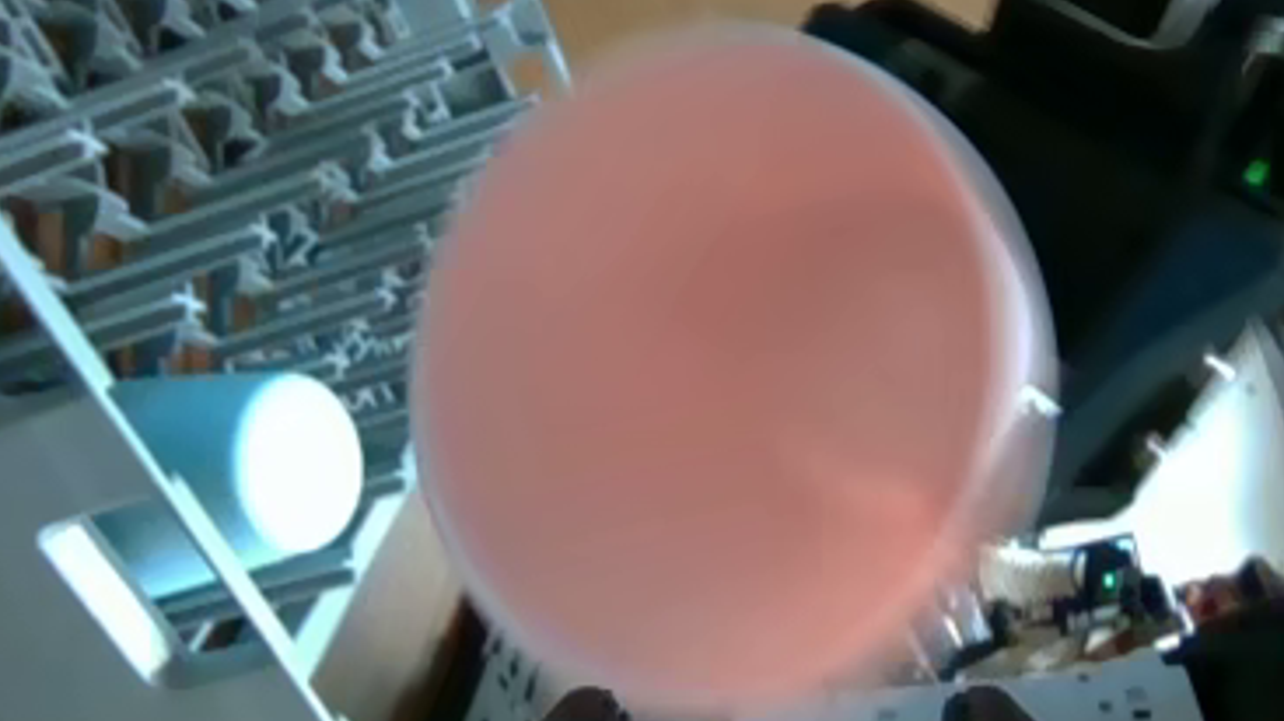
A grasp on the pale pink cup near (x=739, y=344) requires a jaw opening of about 2.6 inches.
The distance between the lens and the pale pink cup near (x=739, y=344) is 4.5 inches.
